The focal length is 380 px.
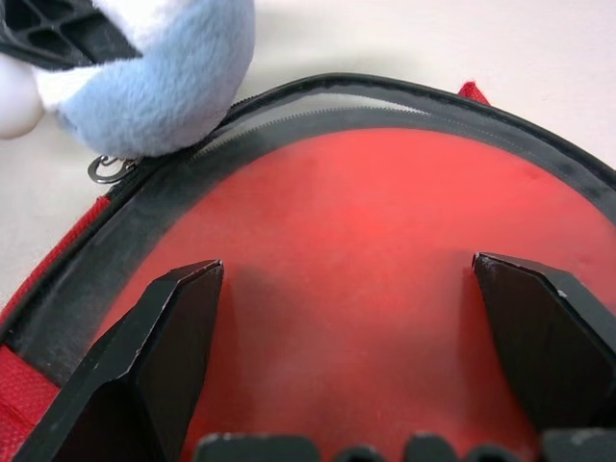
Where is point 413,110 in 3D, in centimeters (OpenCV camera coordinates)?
(4.2, -4.6, 14.4)

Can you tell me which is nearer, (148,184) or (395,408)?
(395,408)

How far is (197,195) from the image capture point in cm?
12.3

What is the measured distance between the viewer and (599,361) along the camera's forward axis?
60 millimetres

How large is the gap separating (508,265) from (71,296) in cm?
11.4

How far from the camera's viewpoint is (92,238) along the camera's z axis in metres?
0.114

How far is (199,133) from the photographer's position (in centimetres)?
11.2

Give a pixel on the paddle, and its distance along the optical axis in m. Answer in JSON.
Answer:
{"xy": [385, 278], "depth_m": 0.108}

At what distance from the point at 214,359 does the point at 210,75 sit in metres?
0.073

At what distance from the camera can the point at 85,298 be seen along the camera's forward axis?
0.104 m

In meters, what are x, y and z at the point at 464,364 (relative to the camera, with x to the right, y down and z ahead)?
(0.040, 0.033, 0.093)

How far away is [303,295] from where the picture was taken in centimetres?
10.6

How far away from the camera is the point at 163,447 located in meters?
0.064

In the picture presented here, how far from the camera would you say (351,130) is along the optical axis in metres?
0.138

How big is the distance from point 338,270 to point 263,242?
0.080 ft

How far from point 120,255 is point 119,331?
5.4 centimetres

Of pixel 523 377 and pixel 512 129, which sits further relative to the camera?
pixel 512 129
